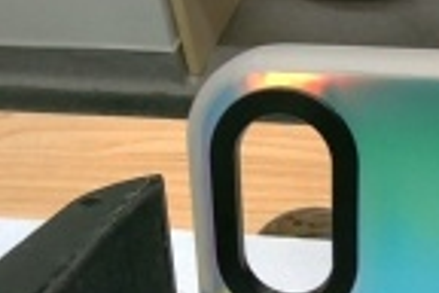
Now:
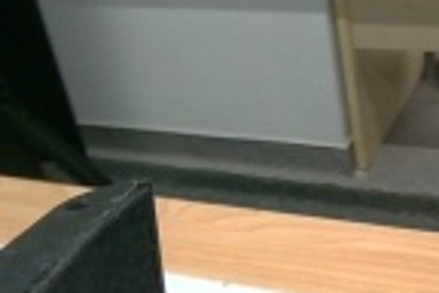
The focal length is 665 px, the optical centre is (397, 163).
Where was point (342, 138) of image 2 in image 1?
[169, 41]
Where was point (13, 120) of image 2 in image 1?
out of view
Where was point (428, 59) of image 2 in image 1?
out of view
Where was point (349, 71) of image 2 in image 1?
out of view
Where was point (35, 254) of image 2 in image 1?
on the gripper
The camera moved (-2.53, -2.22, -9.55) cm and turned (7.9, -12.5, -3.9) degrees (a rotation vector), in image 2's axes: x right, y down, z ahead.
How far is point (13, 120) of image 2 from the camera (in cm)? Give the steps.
Same point in image 1: out of view, so can't triangulate
Depth: about 146.8 cm
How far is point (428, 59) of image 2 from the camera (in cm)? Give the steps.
Same point in image 1: out of view, so can't triangulate
Depth: about 212.8 cm
